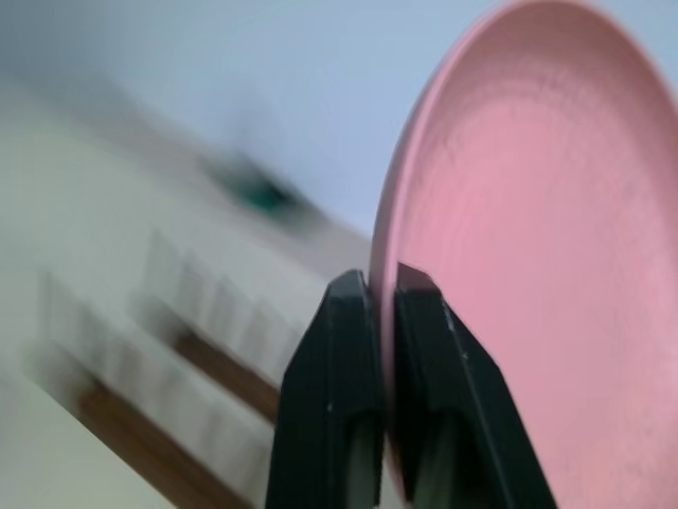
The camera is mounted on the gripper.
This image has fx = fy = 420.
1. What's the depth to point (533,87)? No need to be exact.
140 mm
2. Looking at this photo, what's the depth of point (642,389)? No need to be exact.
170 mm
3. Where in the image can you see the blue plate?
can't see any blue plate
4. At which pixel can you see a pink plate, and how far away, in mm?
(530,244), 142 mm
